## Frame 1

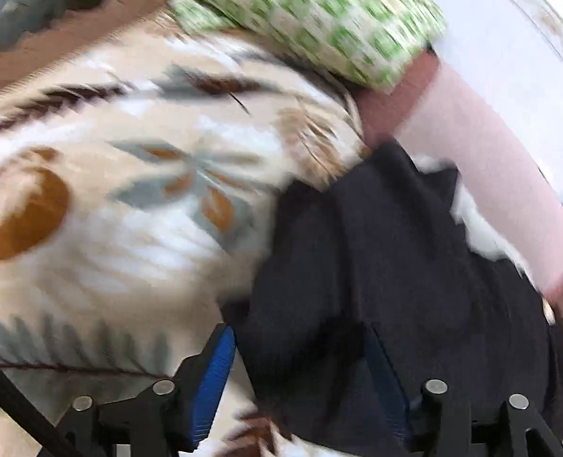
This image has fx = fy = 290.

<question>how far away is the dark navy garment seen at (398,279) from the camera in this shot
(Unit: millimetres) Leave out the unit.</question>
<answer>179</answer>
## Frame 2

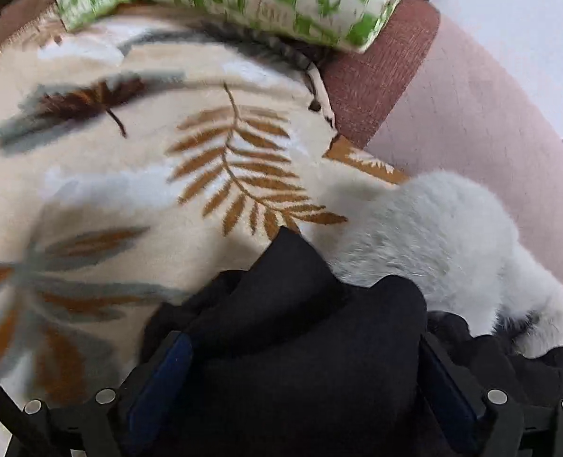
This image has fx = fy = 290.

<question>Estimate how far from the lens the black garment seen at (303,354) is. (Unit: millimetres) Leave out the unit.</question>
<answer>99</answer>
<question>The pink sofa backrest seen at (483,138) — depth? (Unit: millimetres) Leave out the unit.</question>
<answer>294</answer>
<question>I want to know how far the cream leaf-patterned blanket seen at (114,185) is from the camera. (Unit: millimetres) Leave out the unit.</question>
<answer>167</answer>
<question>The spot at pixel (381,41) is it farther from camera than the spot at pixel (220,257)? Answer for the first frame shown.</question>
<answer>Yes</answer>
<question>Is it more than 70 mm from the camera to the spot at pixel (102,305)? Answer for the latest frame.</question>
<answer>Yes</answer>
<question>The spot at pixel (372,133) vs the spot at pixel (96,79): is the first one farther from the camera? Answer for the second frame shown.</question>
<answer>Yes</answer>
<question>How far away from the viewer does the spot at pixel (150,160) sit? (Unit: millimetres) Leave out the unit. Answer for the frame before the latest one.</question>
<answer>238</answer>
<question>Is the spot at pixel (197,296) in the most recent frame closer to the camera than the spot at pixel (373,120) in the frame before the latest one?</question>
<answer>Yes</answer>
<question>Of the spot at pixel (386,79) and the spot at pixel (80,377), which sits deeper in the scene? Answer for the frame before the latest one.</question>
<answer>spot at pixel (386,79)</answer>
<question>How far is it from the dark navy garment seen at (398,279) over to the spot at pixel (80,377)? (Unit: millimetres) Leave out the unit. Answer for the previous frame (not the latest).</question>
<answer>214</answer>
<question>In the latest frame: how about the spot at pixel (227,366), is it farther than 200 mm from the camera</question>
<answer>No</answer>
